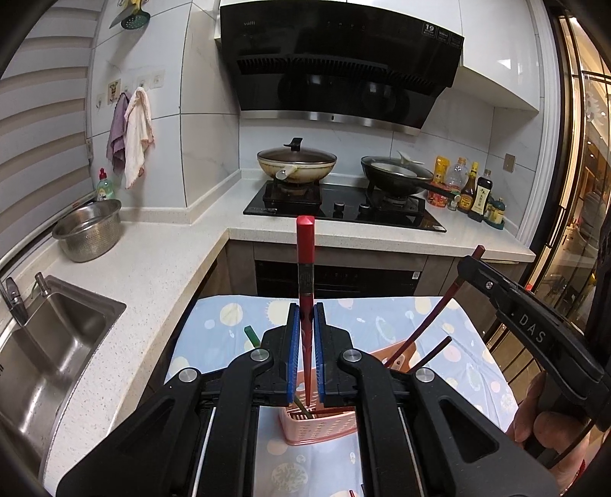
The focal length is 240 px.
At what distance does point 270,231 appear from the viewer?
0.697m

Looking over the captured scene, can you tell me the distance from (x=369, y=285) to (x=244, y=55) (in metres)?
0.978

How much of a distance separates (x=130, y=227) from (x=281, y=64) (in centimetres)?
83.8

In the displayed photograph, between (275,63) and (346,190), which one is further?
(346,190)

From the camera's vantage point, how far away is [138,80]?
453 mm

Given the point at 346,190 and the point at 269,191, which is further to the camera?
the point at 346,190

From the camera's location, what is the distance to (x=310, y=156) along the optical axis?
85.0cm

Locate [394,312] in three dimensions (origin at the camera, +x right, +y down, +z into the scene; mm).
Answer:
(205, 149, 504)

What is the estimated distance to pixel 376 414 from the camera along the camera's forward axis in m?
0.049

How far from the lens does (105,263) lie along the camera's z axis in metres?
0.476

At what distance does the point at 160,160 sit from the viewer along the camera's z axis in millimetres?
596

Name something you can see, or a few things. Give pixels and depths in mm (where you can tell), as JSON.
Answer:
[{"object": "bright red chopstick", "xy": [305, 260], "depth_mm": 98}, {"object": "steel sink", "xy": [50, 344]}, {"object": "blue dotted cloth", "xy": [382, 317], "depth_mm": 493}, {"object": "pink slotted utensil basket", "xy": [320, 426], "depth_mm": 208}]

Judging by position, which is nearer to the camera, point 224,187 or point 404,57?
point 404,57

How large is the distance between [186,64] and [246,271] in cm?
71.9

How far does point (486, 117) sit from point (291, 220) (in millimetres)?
1315

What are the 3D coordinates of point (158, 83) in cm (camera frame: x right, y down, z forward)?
(-44.2, -49.4, 46.9)

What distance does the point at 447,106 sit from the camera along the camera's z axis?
0.932 metres

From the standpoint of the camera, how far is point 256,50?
618 millimetres
